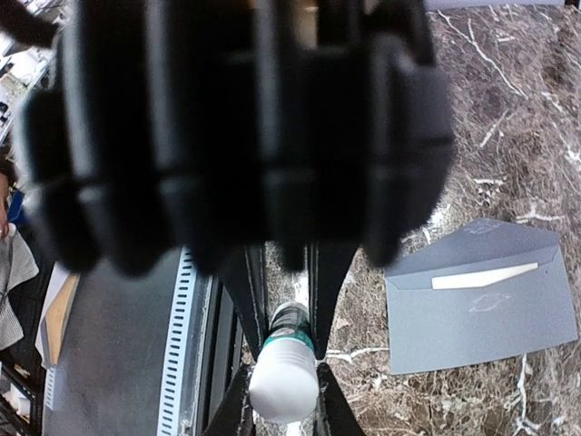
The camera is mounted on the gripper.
the letter @ (481, 276) to the envelope @ (481, 313) straight line: 1.6 inches
distance from camera to the envelope @ (481, 313): 10.7 inches
z offset the spot at (11, 260) from the spot at (174, 331): 10.9 inches
depth reading for the letter @ (481, 276): 11.3 inches
the spot at (503, 44) vs the spot at (429, 283) nearer: the spot at (429, 283)
the spot at (496, 232) camera depth: 10.8 inches
the spot at (205, 403) depth (from camera): 13.8 inches
the spot at (203, 302) z-depth: 16.3 inches
